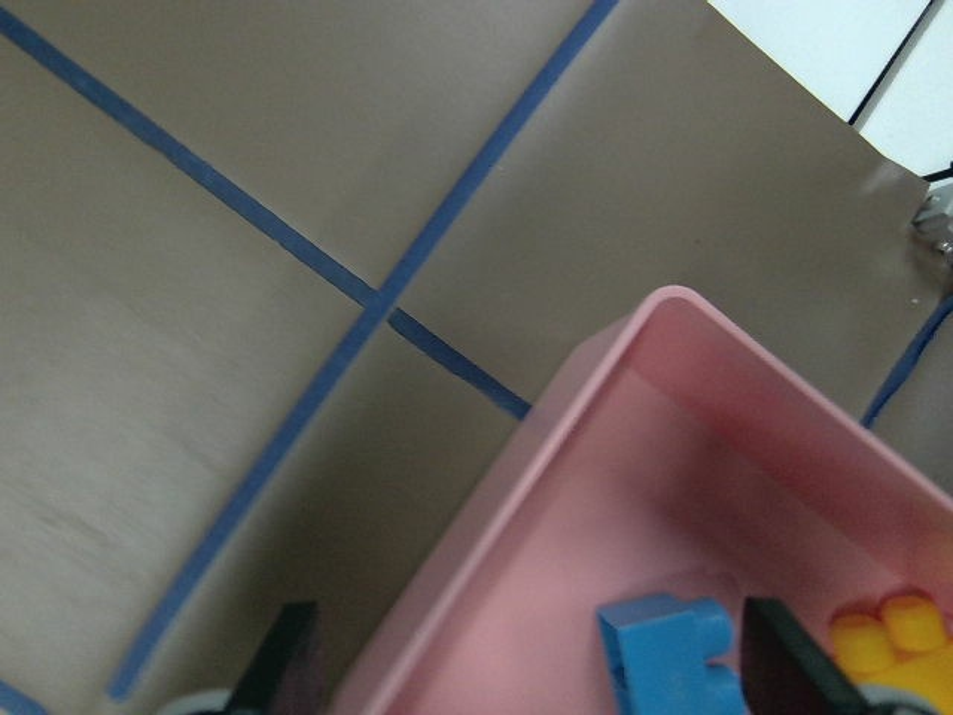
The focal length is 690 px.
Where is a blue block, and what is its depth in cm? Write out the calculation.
Pixel: (660, 639)
Edge pixels: (609, 669), (726, 650)
Apparent span = sqrt((726 - 609)^2 + (669 - 650)^2) = 119 px
Physical span: about 5.5 cm
Depth = focal length * physical span / apparent span = 690 * 5.5 / 119 = 31.9 cm
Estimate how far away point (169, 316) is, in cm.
31.8
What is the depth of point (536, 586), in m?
0.34
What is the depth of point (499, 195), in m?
0.34
